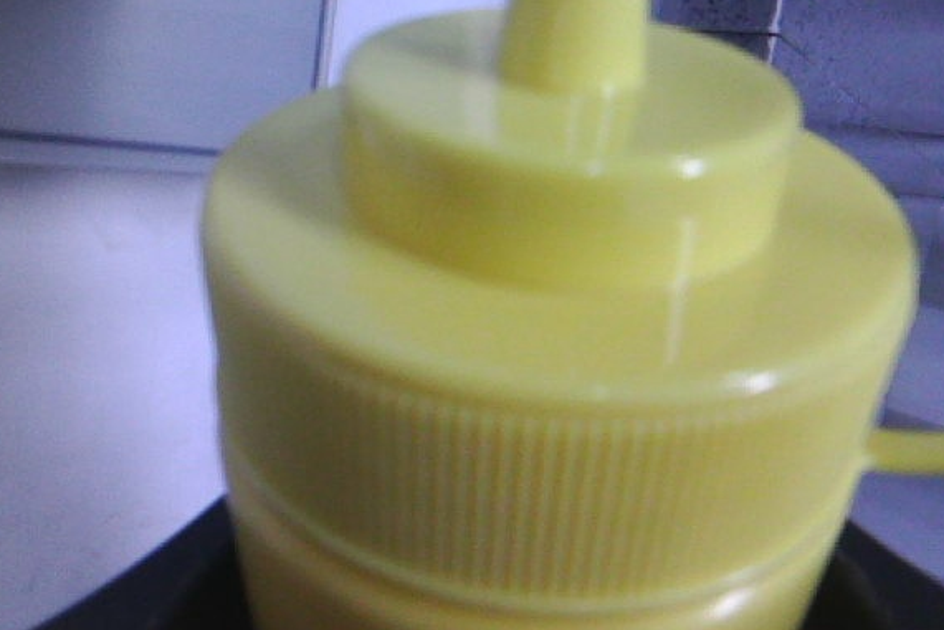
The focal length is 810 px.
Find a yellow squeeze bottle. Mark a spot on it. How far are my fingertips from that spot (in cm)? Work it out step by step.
Where the fingertips would meet: pixel (533, 518), depth ≈ 11.7 cm
Yellow squeeze bottle: pixel (562, 315), depth ≈ 5.7 cm
Forward = object depth - fingertip depth = 5.7 - 11.7 = -6.0 cm
Right of the fingertips ≈ 0.1 cm
Down from the fingertips ≈ -3.1 cm
Total distance = √(forward² + right² + down²) = √((-6.0)² + 0.1² + (-3.1)²) = 6.8 cm
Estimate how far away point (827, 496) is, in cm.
6.8
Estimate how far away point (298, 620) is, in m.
0.068
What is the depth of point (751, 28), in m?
0.300
